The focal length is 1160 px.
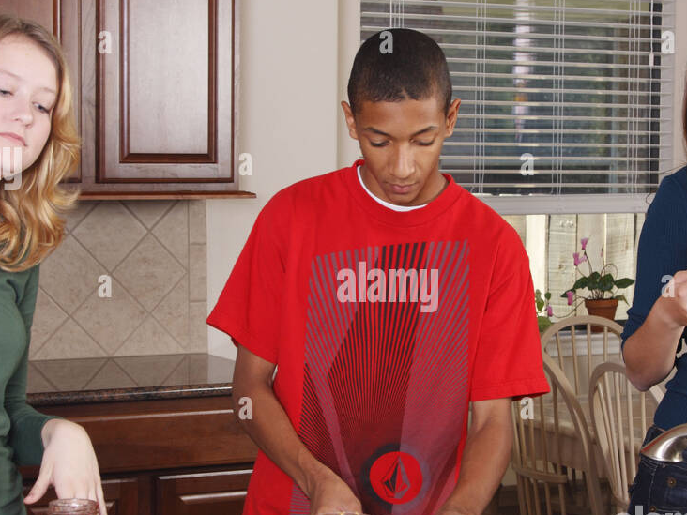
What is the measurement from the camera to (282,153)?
341 cm

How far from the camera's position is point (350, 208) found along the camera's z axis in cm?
177

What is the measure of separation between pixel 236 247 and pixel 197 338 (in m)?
0.29

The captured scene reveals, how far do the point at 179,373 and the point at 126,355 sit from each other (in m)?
0.36

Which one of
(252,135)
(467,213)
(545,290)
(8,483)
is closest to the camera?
(8,483)

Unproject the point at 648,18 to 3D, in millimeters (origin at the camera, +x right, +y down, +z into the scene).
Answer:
(1099, -862, 4193)

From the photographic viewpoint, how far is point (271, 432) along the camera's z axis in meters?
1.66

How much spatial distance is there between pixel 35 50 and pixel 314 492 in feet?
2.17

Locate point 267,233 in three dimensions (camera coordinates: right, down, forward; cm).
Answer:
(-11, -4, 176)

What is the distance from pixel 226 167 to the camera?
3157 millimetres

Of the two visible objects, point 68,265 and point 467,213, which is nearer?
point 467,213

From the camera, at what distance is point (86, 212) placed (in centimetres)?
327

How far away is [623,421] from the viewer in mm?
3401

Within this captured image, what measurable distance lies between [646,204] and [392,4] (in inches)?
45.7

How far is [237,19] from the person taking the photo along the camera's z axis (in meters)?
3.15

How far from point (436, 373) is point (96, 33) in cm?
167

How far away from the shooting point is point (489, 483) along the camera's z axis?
156 centimetres

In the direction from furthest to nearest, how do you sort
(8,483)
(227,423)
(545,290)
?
(545,290), (227,423), (8,483)

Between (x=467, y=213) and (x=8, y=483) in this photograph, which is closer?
(x=8, y=483)

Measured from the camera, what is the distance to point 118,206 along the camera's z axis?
10.9ft

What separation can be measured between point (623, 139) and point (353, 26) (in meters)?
1.11

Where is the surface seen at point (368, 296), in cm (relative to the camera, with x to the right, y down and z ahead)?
(4, 6, 173)

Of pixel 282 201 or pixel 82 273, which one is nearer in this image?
pixel 282 201
